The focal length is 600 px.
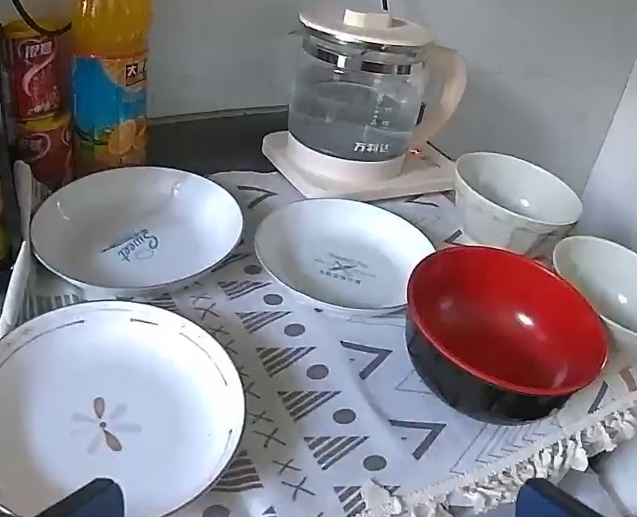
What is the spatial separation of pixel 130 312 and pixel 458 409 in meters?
0.269

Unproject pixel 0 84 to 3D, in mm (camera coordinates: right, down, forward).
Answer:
(-252, -147, 422)

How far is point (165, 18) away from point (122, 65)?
12.4 centimetres

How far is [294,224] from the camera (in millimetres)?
618

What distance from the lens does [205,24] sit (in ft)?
2.247

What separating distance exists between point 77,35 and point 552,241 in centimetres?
55.1

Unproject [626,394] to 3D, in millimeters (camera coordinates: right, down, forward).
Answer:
(305, 126, 529)

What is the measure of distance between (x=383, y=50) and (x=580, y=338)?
354 mm

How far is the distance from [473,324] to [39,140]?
47.7 cm

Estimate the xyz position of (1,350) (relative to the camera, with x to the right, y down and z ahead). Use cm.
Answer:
(-24.2, 6.4, 41.0)

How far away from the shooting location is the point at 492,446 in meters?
0.451

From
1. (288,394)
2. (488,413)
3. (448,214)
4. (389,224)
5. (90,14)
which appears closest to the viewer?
(488,413)

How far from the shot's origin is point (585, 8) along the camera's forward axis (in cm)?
96.0

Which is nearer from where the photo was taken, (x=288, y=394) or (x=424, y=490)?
(x=424, y=490)

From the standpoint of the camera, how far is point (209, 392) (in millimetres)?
430

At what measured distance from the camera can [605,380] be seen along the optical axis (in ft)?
1.759

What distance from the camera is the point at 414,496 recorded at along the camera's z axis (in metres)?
0.406

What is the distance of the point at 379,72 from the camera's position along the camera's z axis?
625 mm

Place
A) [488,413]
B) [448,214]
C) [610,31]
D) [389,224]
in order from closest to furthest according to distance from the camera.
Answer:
[488,413] → [389,224] → [448,214] → [610,31]

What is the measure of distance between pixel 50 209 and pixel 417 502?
0.436 m

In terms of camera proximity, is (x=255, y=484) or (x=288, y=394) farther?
(x=288, y=394)

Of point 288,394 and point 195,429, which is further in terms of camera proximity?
point 288,394

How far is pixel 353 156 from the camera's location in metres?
0.676
